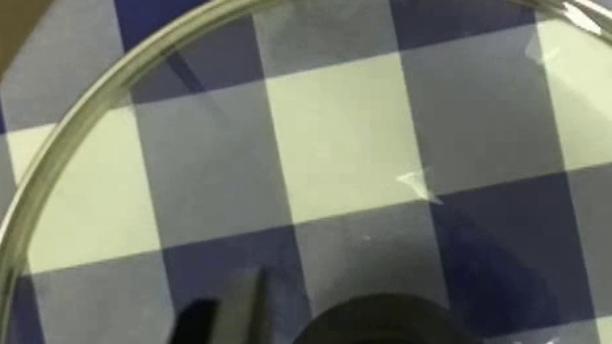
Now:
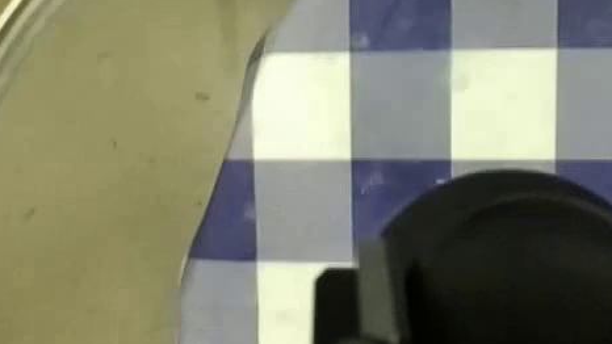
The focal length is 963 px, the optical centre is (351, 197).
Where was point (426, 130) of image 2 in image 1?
out of view
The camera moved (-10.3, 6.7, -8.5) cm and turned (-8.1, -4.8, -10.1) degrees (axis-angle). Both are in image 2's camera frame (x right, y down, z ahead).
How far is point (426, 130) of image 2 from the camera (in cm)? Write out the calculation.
In image 1: out of view, so can't triangulate
Depth by eye ≈ 39.1 cm
